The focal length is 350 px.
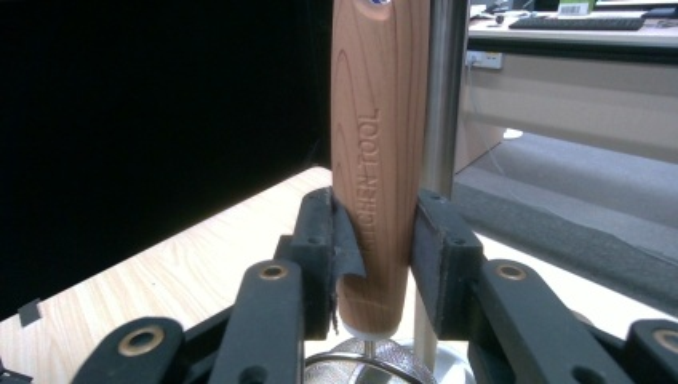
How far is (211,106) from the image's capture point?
3.638 ft

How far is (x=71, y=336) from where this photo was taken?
17.24 inches

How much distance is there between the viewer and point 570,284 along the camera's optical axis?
437mm

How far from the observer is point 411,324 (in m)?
0.409

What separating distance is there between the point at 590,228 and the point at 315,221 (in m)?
1.889

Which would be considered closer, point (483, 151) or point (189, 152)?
point (189, 152)

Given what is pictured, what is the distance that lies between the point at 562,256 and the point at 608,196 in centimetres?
59.6

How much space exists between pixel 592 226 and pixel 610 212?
16.8 cm

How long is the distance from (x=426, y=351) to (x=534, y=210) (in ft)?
5.611

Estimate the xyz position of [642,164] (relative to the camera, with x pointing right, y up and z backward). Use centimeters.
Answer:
(172.9, 15.7, -196.3)

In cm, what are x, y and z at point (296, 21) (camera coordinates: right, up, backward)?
(-15.3, 62.5, -127.3)

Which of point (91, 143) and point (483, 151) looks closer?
point (91, 143)

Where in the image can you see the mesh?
(366,370)

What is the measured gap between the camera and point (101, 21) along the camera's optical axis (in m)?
0.818

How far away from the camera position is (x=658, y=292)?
126.0 cm

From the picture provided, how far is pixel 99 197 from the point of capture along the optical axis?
36.49 inches

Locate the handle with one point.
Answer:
[373, 160]

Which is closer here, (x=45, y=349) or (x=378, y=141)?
(x=378, y=141)

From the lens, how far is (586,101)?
1.399 meters
